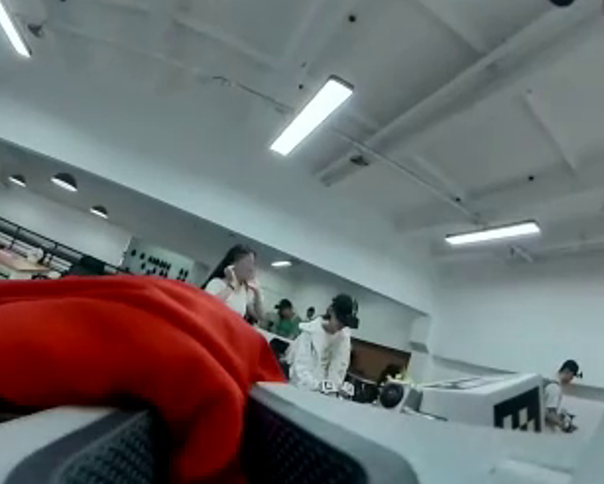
point (329, 178) observed depth:
4.60 meters
point (384, 10) observed depth:
2.27 meters
point (451, 239) observed depth:
3.99 meters
point (451, 119) observed depth:
2.85 meters
point (390, 138) observed depth:
3.58 meters
